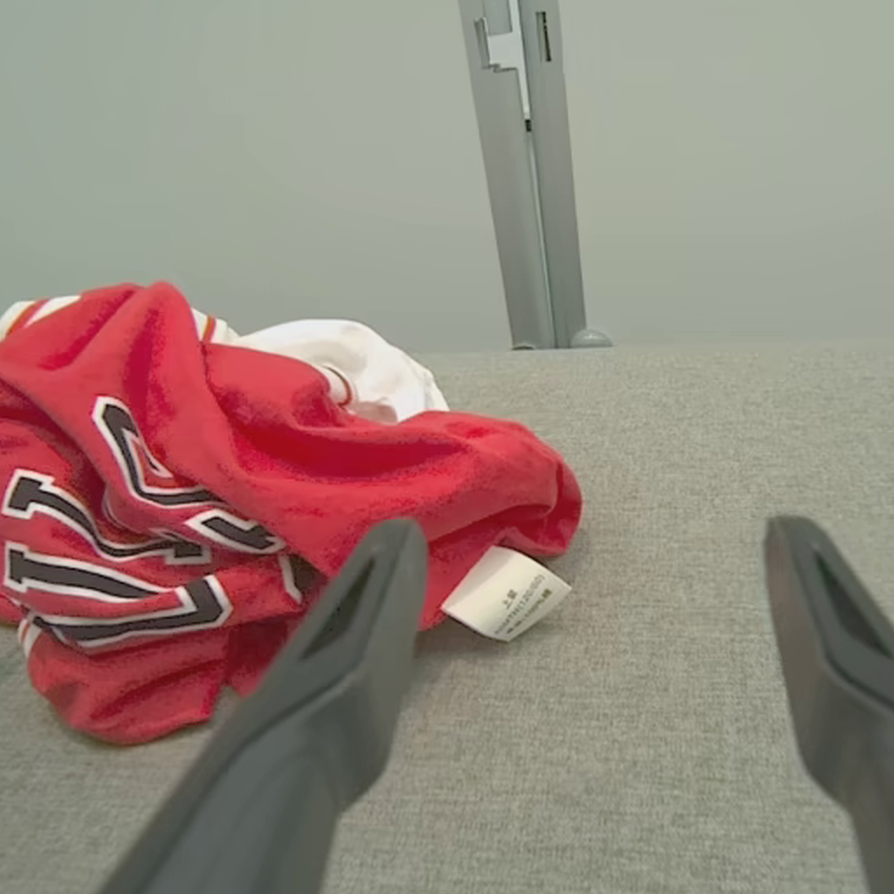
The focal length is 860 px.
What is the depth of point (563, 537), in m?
0.29
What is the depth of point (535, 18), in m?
0.65
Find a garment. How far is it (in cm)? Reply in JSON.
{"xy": [164, 483], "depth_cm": 23.3}
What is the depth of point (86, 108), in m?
0.72
